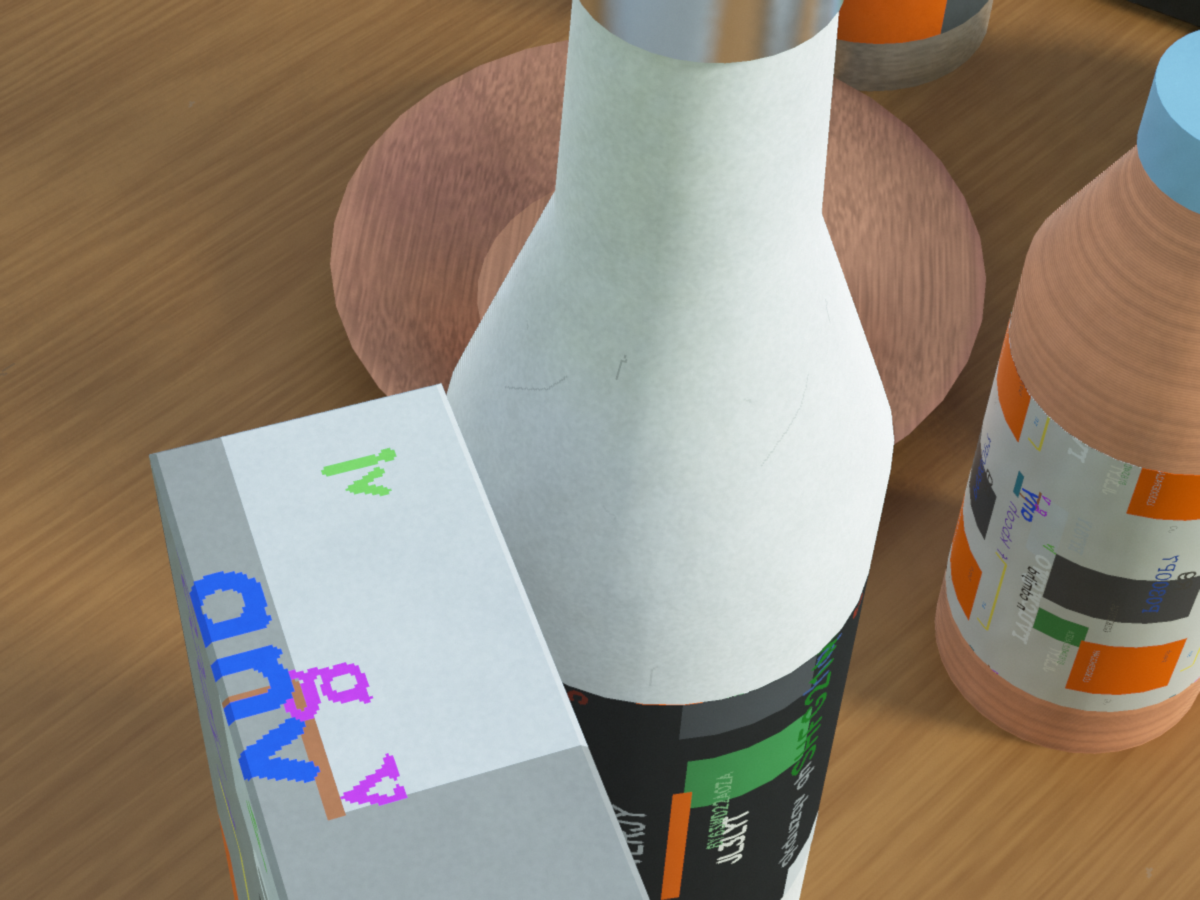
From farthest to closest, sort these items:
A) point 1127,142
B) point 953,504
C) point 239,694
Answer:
1. point 1127,142
2. point 953,504
3. point 239,694

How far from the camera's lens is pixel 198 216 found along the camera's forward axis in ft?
1.70

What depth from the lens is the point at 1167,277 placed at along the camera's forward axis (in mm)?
350

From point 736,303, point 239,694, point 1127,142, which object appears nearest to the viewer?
point 239,694

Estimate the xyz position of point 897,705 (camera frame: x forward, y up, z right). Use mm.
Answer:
(441, -49, 57)

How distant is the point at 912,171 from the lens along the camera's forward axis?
0.51 meters

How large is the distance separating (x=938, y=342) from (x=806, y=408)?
207mm

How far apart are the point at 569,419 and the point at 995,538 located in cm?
15.2

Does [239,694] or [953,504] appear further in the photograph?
[953,504]

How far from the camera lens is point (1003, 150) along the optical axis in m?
0.54

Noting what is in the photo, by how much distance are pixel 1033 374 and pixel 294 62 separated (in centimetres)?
24.1

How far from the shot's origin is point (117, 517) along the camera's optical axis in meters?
0.46

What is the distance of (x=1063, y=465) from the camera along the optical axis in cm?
37.9

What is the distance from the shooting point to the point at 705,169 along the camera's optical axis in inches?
9.75

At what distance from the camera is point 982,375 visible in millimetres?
495

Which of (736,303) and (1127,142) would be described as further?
(1127,142)

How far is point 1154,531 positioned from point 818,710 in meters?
0.09

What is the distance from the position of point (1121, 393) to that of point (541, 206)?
7.46 inches

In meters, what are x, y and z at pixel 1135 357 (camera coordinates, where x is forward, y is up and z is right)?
(0.356, 0.014, 0.084)

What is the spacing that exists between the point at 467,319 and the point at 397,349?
2.4 cm

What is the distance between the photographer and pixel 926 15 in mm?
534

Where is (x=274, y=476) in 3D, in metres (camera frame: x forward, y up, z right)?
(0.257, -0.003, -0.037)
